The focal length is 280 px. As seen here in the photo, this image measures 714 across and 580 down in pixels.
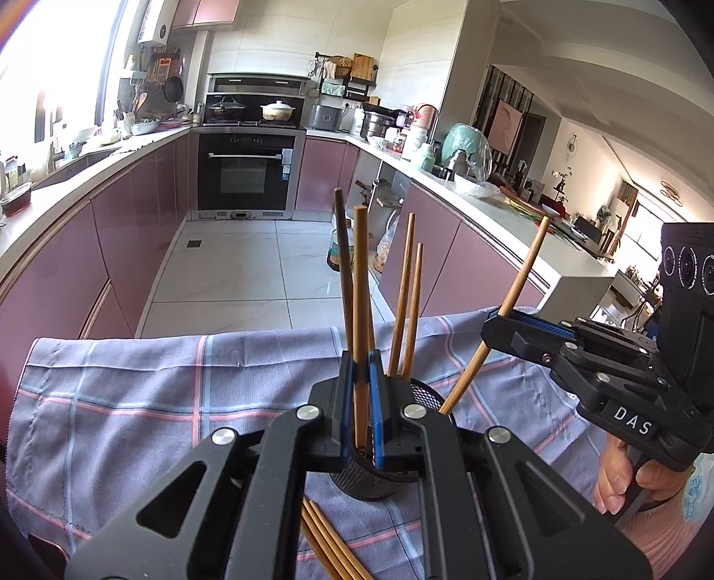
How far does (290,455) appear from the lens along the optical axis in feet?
0.21

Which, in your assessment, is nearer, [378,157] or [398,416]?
[398,416]

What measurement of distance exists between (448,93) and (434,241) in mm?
1086

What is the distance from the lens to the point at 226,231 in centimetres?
194.7

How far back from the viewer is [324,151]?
2003 mm

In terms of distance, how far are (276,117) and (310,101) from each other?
1.646 ft

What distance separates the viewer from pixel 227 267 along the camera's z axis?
5.299 feet

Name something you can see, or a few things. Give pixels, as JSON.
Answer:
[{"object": "black mesh holder", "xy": [370, 483]}, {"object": "checked cloth", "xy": [133, 401]}, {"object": "light wooden chopstick", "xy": [359, 285]}]

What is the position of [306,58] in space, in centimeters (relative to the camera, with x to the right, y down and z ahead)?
(-49.3, -213.3, 184.2)

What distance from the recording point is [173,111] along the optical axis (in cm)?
160.8

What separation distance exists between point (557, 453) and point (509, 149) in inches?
158.69

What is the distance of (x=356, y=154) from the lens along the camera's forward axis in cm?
189.9

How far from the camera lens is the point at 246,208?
2.12 meters

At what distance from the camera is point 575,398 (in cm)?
34.3

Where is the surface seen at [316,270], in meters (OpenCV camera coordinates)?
(-0.286, -0.120, 1.799)

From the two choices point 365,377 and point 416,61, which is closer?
point 365,377

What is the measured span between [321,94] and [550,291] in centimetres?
252.7

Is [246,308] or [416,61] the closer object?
[246,308]
